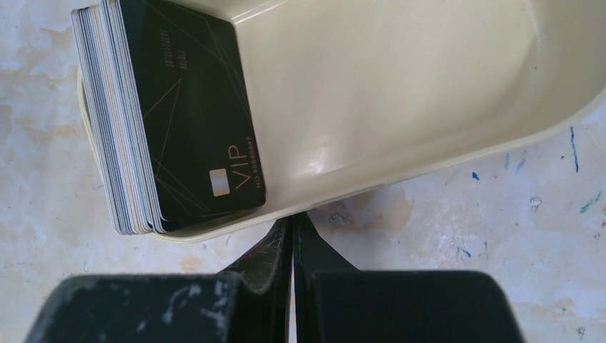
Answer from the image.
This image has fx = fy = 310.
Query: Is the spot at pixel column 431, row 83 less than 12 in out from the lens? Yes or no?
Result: Yes
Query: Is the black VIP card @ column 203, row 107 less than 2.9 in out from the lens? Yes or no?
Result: No
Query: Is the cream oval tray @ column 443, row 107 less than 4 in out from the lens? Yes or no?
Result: No
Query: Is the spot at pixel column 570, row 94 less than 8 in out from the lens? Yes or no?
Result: Yes
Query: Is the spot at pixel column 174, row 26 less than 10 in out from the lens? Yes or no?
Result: Yes
